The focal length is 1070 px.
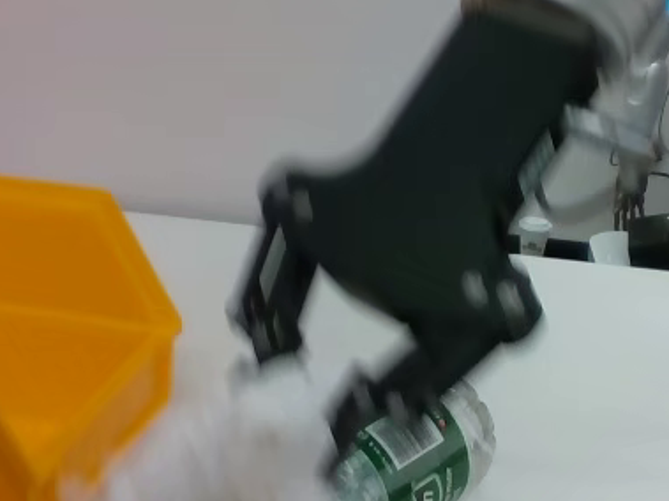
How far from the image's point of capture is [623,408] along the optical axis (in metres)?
0.573

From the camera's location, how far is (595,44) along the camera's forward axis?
1.147 ft

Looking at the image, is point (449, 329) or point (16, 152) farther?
point (16, 152)

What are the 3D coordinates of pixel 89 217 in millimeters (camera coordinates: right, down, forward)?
(-108, -14, 481)

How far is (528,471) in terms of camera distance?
1.660 feet

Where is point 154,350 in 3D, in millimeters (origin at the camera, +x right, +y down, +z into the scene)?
(-78, 44, 473)

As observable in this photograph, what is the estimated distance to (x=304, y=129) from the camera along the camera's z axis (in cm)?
80.6

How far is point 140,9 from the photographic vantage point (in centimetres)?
78.7

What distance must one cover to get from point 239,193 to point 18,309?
0.343 meters

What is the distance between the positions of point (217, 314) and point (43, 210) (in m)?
0.192

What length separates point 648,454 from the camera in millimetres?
528

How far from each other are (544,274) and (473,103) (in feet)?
1.397

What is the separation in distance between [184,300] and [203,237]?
0.382 ft

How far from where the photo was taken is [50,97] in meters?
0.817

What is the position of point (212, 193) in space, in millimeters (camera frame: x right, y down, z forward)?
(-93, -44, 831)

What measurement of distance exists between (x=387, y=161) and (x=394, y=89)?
0.455 m

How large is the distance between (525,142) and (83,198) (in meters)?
0.222

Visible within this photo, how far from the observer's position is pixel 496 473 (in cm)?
50.3

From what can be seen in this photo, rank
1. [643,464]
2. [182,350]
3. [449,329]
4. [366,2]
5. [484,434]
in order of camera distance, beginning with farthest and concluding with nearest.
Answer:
1. [366,2]
2. [182,350]
3. [643,464]
4. [484,434]
5. [449,329]

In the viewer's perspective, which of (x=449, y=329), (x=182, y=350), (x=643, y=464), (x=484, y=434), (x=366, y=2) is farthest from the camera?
(x=366, y=2)

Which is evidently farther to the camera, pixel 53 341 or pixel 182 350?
pixel 182 350

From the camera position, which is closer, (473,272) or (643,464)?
(473,272)

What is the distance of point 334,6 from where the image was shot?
77.3cm
